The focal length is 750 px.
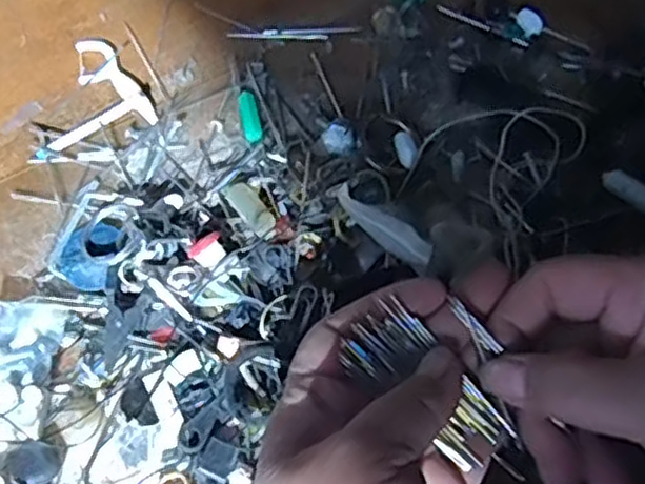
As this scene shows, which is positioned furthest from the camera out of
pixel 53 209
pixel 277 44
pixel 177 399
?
pixel 277 44

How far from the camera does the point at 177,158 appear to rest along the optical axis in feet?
1.096

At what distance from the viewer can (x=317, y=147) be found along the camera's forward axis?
0.339 metres

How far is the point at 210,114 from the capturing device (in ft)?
1.135

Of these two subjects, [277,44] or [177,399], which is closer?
[177,399]

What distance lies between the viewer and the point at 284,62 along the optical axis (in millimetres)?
362

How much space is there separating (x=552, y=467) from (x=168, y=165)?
0.648 feet

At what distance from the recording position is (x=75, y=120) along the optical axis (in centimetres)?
34.1

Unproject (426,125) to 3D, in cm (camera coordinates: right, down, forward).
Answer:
(4.6, -5.3, 35.6)

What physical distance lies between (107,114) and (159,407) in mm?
141

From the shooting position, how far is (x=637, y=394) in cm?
22.2

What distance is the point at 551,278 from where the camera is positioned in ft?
0.813

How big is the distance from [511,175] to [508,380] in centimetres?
12.5

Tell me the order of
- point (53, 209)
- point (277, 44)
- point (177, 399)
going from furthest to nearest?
point (277, 44) > point (53, 209) > point (177, 399)

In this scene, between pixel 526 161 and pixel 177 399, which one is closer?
pixel 177 399

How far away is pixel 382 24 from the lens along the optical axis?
0.375 m

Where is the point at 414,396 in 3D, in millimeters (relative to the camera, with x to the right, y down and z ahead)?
(26, 46, 222)

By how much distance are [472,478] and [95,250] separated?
173 mm

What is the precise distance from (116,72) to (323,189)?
0.387 feet

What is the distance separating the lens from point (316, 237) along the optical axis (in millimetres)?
314

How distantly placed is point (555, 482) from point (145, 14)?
280mm

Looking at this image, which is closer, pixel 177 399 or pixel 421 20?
pixel 177 399

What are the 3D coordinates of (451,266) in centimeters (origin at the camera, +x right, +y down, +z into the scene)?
(5.1, 1.1, 31.0)
